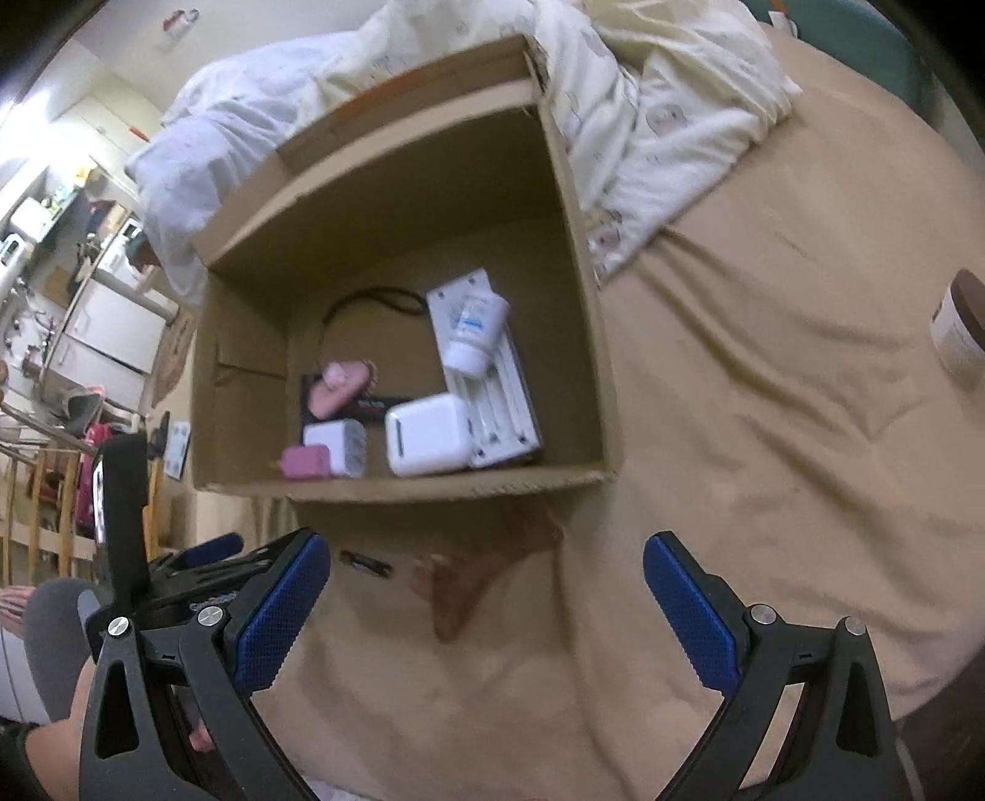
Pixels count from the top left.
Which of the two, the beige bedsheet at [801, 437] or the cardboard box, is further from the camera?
the cardboard box
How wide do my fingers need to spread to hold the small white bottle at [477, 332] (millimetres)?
Close to 25 mm.
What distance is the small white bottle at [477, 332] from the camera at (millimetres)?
The depth is 197 mm.
